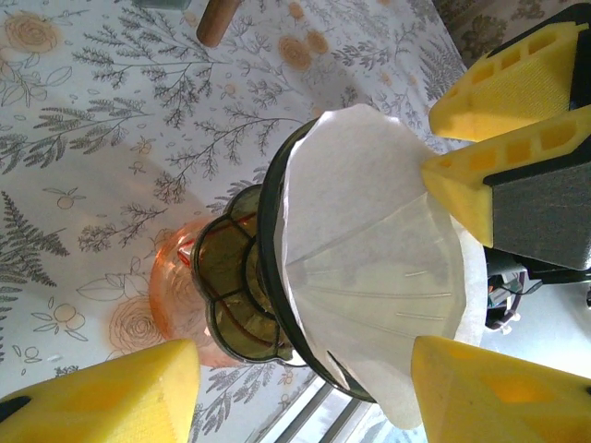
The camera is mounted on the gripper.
Say the depth of pixel [186, 136]. Use cm.
Answer:
27.8
Please tell me the depth of pixel [51, 158] as seen from the camera. Use cm.
Answer:
22.2
How much is the distance from pixel [502, 51] to pixel [512, 48] in cm?
Answer:
0.4
Does the camera see pixel [332, 61] from a shorter distance than pixel [484, 296]?
Answer:
No
Now find how far pixel [175, 229] is from pixel [484, 296]. Use cm.
Answer:
19.8
As seen in the photo, which lies farther from the camera: pixel [175, 229] or pixel [512, 48]?
Answer:
pixel [175, 229]
